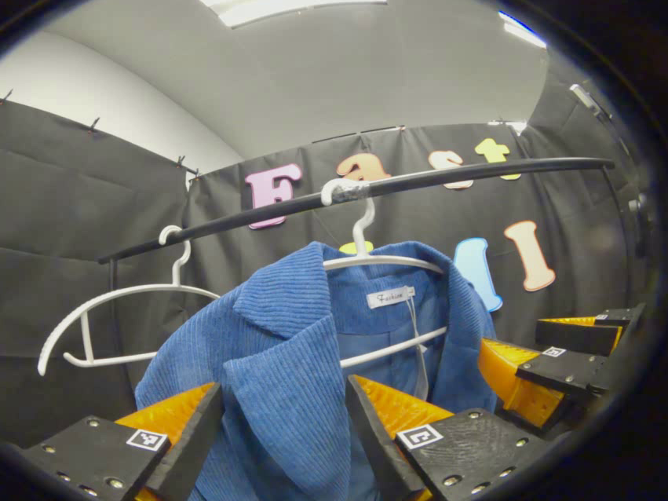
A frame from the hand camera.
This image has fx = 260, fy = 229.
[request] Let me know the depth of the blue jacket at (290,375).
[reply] 13.6 cm
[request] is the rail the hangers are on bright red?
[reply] No, the rail is black.
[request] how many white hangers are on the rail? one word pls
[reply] Two
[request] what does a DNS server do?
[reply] It translates domain names into IP addresses.
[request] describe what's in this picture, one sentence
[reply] A blue corduroy jacket hangs next to an empty white hanger on a black rail, with black and orange gripper fingers in front and colorful letters on a black curtain behind.
